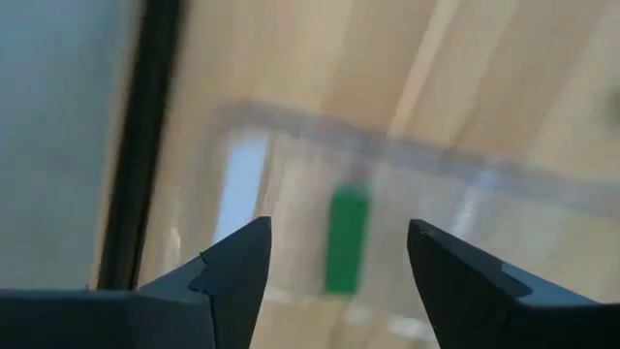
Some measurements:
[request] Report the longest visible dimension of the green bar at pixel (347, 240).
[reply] It's 0.09 m long.
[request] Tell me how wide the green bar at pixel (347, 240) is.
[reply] 0.03 m or so.
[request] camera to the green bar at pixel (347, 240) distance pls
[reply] Depth: 0.23 m.
